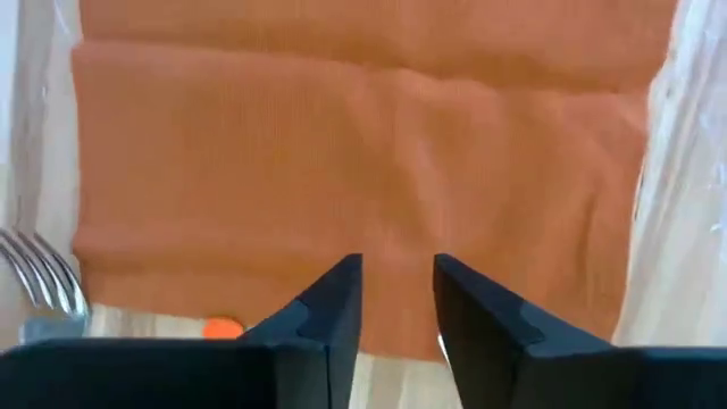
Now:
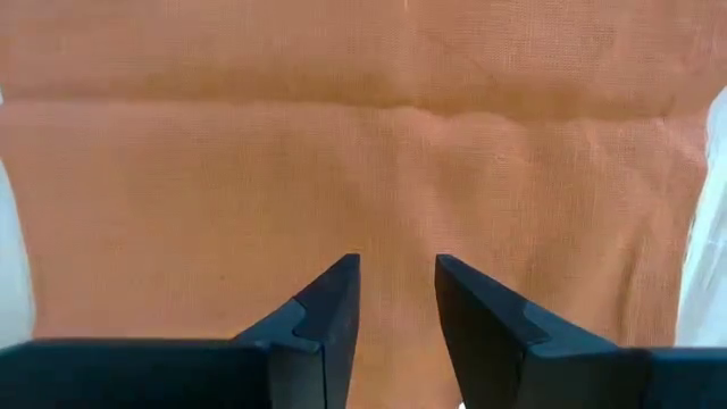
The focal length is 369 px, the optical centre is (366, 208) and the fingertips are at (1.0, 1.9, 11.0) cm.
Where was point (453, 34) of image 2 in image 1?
[447, 3]
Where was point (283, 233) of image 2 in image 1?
[300, 177]
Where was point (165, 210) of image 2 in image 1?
[203, 147]
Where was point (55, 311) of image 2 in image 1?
[95, 225]
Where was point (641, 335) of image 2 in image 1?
[597, 289]
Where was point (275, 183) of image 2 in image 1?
[297, 132]
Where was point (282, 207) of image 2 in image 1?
[301, 153]
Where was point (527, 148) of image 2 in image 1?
[503, 114]
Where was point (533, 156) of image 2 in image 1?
[508, 121]
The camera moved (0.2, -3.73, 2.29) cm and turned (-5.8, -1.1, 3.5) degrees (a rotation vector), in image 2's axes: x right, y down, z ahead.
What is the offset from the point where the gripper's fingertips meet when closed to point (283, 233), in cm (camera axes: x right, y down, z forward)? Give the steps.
Same point in image 1: (300, 177)
Lens distortion: small
Corrected for the turn = (300, 177) rotated by (5.8, 1.1, -3.5) degrees = (304, 143)
Disparity in y = 143 - 233 = -90 px
Pixels from centre = 143 - 208 = -65 px
Depth = (focal length * move down - pixels from centre * move ahead) / disparity = (369 * (-3.73) - (-65) * 2.29) / (-90) = (-1376.37 - (-148.85)) / (-90) = -1227.52 / (-90) = 13.6 cm
Right of the camera = (x - centre x) * depth / focal length = (283 - 366) * 13.6 / 369 = -3.1 cm
Down from the camera = (y - centre y) * depth / focal length = (233 - 208) * 13.6 / 369 = 0.9 cm
Offset = (right, down, depth) - fingertips = (-3.1, 0.9, 13.6) - (1.0, 1.9, 11.0) = (-4.1, -1.0, 2.6) cm
Is that point where the fingertips would close? no
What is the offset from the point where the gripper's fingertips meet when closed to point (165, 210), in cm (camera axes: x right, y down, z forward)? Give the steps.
Same point in image 1: (203, 147)
Lens distortion: small
Corrected for the turn = (203, 147) rotated by (5.8, 1.1, -3.5) degrees = (204, 119)
Disparity in y = 119 - 210 = -91 px
Pixels from centre = 119 - 208 = -89 px
Depth = (focal length * move down - pixels from centre * move ahead) / disparity = (369 * (-3.73) - (-89) * 2.29) / (-91) = (-1376.37 - (-203.81)) / (-91) = -1172.56 / (-91) = 12.9 cm
Right of the camera = (x - centre x) * depth / focal length = (165 - 366) * 12.9 / 369 = -7.0 cm
Down from the camera = (y - centre y) * depth / focal length = (210 - 208) * 12.9 / 369 = 0.1 cm
Offset = (right, down, depth) - fingertips = (-7.0, 0.1, 12.9) - (1.0, 1.9, 11.0) = (-8.0, -1.8, 1.9) cm
Is that point where the fingertips would close? no
